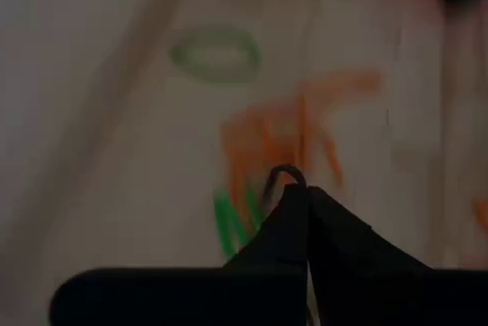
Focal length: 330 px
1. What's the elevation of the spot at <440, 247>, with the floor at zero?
0 millimetres
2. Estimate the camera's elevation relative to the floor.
219 millimetres
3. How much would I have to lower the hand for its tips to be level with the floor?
115 millimetres
